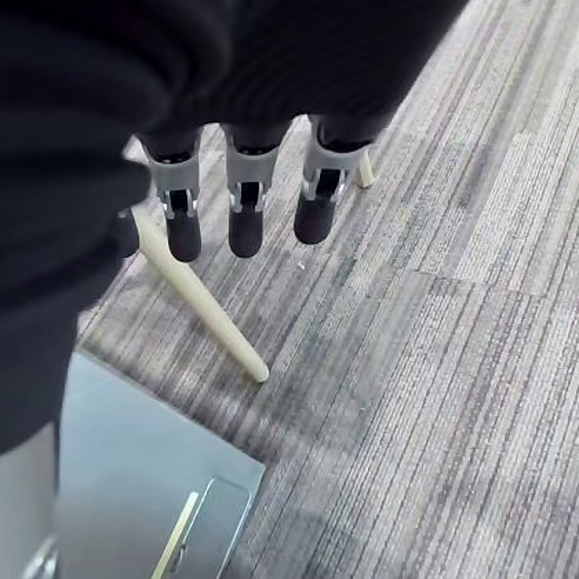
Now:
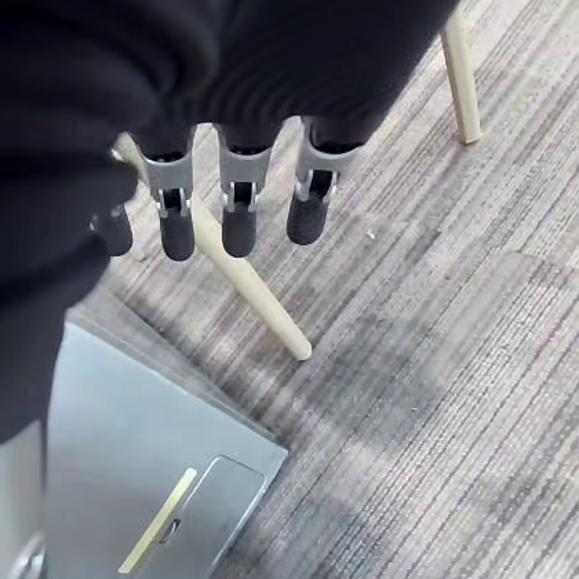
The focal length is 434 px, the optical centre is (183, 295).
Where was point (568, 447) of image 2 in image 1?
[482, 419]
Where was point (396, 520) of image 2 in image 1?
[364, 507]
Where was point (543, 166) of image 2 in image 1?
[424, 202]
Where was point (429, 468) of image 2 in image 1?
[382, 456]
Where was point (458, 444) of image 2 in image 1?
[401, 432]
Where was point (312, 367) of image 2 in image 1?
[271, 387]
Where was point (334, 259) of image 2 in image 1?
[274, 290]
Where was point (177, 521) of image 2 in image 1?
[183, 547]
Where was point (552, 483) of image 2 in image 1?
[476, 450]
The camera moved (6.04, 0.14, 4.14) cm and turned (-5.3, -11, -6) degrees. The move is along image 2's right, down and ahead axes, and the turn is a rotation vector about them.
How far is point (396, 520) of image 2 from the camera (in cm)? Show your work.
Match in image 1: (364, 507)
Lens distortion: small
Corrected for the turn = (364, 507) rotated by (5.3, 11, 6) degrees = (437, 500)
Parallax in x = 437 - 396 = 41 px
Pixels from centre = 437 - 183 = 254 px
Depth = (focal length * move right - pixels from centre * move ahead) / parallax = (434 * 6.04 - 254 * 4.14) / 41 = (2621.36 - 1051.56) / 41 = 1569.8 / 41 = 38.3 cm
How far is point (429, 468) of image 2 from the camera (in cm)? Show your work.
Match in image 1: (382, 456)
Lens distortion: small
Corrected for the turn = (382, 456) rotated by (5.3, 11, 6) degrees = (466, 452)
Parallax in x = 466 - 429 = 37 px
Pixels from centre = 466 - 183 = 283 px
Depth = (focal length * move right - pixels from centre * move ahead) / parallax = (434 * 6.04 - 283 * 4.14) / 37 = (2621.36 - 1171.62) / 37 = 1449.74 / 37 = 39.2 cm
